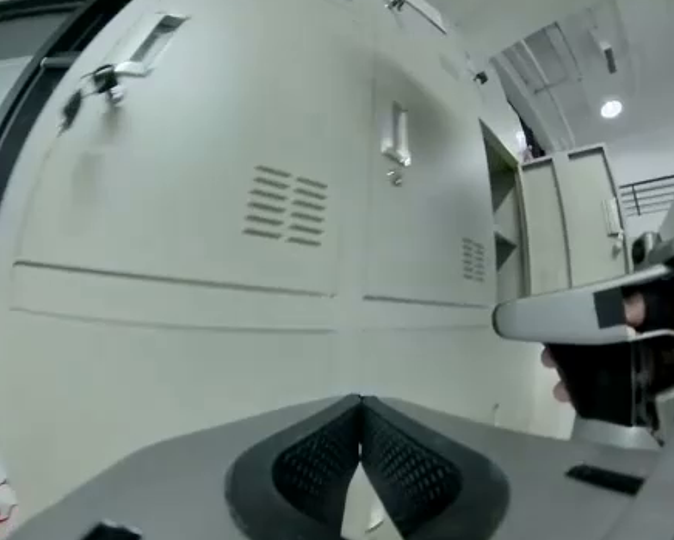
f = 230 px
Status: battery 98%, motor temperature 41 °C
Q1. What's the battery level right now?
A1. 98%

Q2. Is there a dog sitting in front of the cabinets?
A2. No, there's no dog.

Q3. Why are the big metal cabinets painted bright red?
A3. They aren't red; the cabinets are a pale off-white.

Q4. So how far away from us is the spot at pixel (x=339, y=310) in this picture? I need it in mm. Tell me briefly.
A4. Estimated at 215mm.

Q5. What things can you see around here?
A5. Metal lockers, handles, keys, vents, gripper jaws, a gloved hand, a ceiling light

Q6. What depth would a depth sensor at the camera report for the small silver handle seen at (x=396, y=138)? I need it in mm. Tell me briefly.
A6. Somewhere near 279mm.

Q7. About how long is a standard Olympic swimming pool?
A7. 50 metres

